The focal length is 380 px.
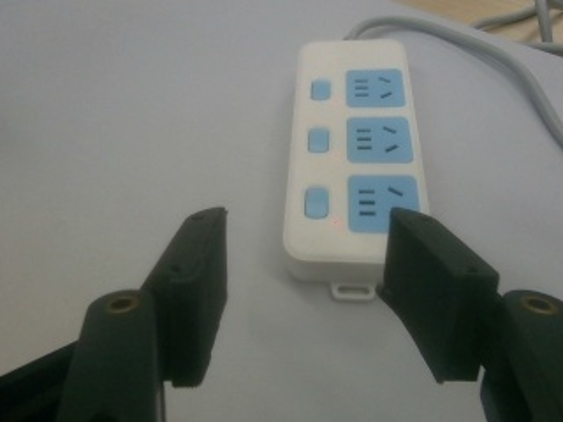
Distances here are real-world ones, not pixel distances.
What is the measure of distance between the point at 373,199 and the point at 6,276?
21.6 cm

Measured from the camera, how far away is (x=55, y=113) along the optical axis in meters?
0.294

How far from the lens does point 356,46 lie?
10.23 inches

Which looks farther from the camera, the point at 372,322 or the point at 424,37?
the point at 424,37

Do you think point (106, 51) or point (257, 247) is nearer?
point (257, 247)

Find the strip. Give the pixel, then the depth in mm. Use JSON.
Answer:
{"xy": [350, 159], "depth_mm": 208}

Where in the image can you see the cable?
[555,115]

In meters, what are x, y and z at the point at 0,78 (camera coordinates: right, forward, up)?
(-0.243, 0.324, 0.115)

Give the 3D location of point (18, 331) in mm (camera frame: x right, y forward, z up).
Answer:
(-142, 203, -65)

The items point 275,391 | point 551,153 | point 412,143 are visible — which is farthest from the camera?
point 551,153

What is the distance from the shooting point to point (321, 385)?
0.582 feet

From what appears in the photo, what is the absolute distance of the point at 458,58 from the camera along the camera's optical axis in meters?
0.288

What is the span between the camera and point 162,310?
0.070 meters

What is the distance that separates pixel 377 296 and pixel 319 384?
52 mm

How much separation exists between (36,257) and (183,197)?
9.5 cm

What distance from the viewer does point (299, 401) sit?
6.87 inches

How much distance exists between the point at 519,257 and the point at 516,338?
166 mm

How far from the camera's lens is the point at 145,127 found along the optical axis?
27.8cm

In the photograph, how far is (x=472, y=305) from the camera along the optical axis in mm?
71
